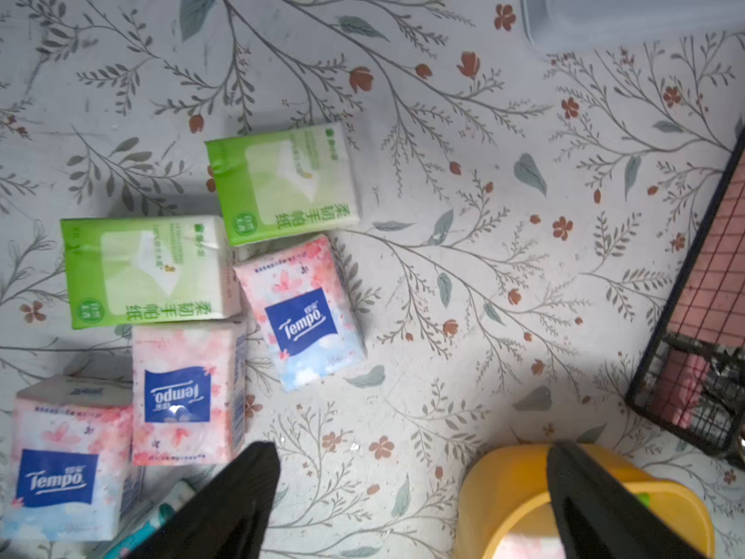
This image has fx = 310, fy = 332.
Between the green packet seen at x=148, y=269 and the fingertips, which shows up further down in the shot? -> the fingertips
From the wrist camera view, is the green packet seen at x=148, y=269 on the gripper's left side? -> yes
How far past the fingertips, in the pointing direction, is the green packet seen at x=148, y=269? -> 84 mm
